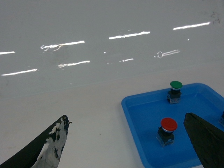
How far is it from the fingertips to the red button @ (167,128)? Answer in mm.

Around 263 mm.

